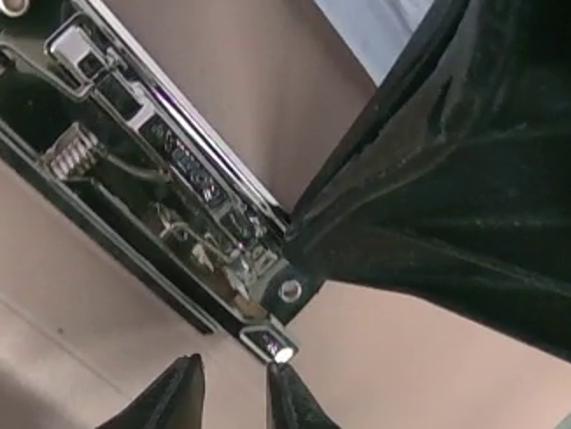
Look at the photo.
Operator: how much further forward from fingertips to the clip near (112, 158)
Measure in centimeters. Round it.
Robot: 3 cm
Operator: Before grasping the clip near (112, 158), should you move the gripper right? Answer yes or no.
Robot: no
